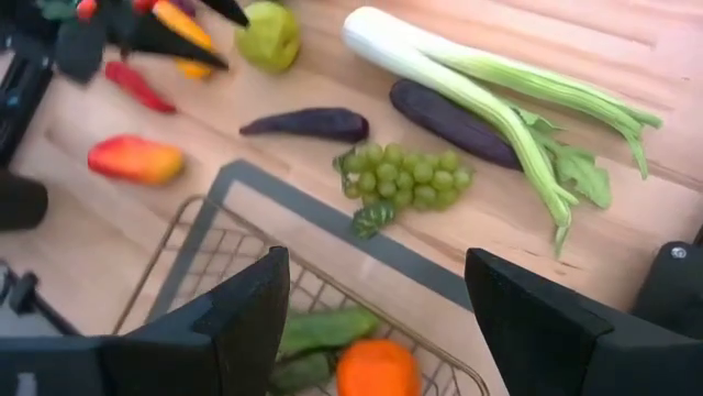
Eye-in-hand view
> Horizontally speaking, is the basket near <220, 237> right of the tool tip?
No
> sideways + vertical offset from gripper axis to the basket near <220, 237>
0.171 m to the left, then 0.139 m down
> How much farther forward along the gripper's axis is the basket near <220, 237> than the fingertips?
0.299 m
